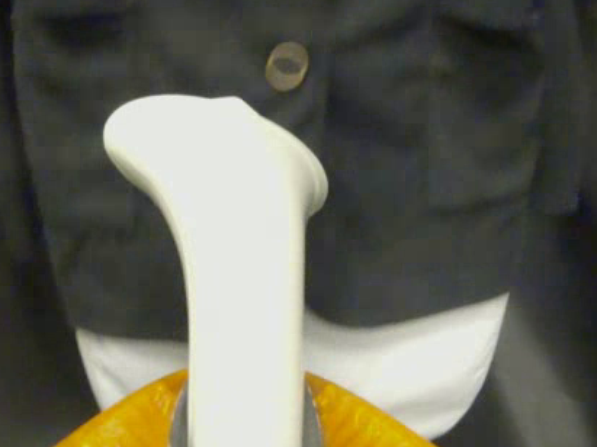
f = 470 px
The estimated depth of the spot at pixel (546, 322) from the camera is 70cm.
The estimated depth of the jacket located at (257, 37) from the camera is 25cm.
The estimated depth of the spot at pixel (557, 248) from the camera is 66cm.
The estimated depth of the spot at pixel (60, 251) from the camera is 27cm.
